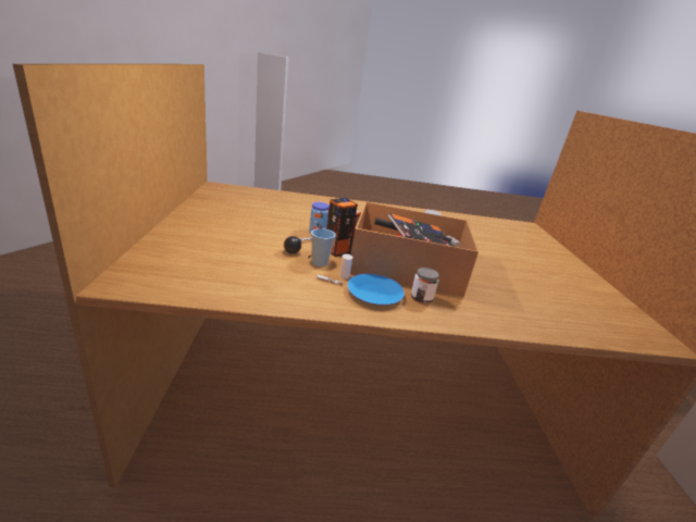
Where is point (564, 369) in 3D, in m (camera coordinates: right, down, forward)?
(0.997, 0.497, 1.767)

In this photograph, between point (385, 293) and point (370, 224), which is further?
point (370, 224)

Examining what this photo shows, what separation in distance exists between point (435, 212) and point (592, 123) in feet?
2.92

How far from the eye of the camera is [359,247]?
127.9 cm

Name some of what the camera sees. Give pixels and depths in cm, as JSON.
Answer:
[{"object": "plate", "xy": [375, 288], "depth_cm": 125.7}, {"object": "jar", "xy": [424, 285], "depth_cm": 118.8}, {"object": "box", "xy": [342, 224], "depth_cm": 137.6}]

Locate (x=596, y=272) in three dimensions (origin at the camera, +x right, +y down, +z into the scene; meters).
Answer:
(1.058, 0.049, 1.638)

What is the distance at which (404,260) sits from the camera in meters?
1.27

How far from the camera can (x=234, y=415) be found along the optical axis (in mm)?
1704

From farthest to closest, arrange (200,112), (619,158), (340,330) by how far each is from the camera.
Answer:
(200,112) → (619,158) → (340,330)

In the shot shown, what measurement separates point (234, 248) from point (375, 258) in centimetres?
51.1

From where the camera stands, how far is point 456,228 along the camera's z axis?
1.51m

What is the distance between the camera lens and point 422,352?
227.4cm

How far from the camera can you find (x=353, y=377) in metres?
2.01

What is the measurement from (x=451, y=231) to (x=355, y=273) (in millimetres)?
457

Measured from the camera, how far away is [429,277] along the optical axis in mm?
1178

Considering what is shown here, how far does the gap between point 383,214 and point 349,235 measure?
0.19m

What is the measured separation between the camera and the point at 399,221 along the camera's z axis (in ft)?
4.48

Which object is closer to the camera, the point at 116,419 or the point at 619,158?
the point at 116,419
